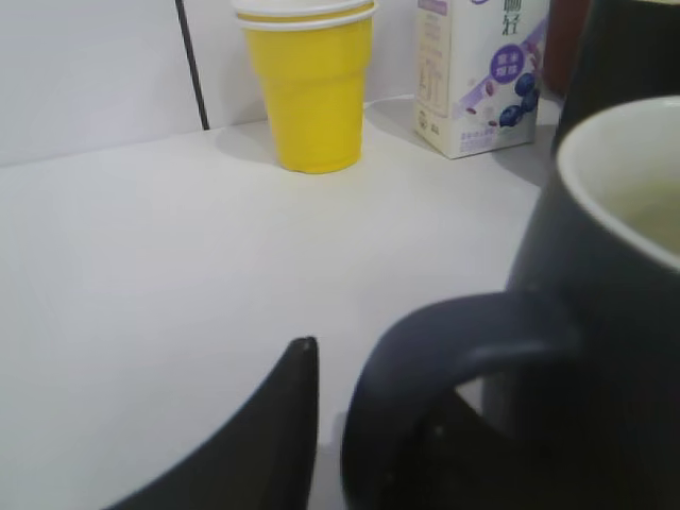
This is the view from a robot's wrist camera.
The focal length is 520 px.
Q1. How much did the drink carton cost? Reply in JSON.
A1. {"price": null, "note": "can't tell from the photo"}

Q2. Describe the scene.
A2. A dark mug with a pale interior fills the right side of the view, its handle close to the camera and blurred, with dark gripper parts at the bottom. Behind it on a white surface are yellow cups with white rims and a small drink carton with a blueberry picture. More dark and reddish objects are partly visible at the top right.

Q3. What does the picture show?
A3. A close-up view of a dark mug on a white surface, with yellow cups and a small carton behind it.

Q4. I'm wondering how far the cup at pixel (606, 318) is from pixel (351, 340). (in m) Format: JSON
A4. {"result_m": 0.109}

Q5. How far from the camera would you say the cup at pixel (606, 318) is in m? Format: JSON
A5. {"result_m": 0.074}

